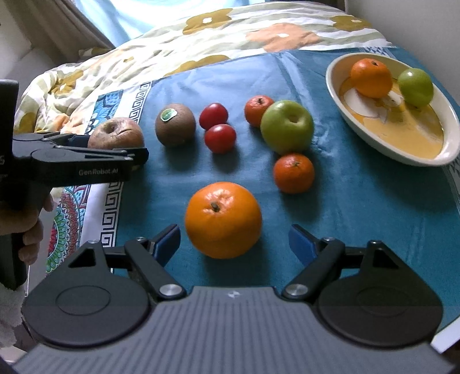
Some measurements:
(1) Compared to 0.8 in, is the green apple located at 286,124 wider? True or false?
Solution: True.
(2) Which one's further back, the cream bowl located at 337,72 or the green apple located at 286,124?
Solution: The cream bowl.
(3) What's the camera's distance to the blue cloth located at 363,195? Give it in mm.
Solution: Approximately 174 mm.
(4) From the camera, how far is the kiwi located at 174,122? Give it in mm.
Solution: Approximately 223 mm.
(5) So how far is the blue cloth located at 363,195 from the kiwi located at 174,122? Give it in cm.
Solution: Approximately 20.6 cm.
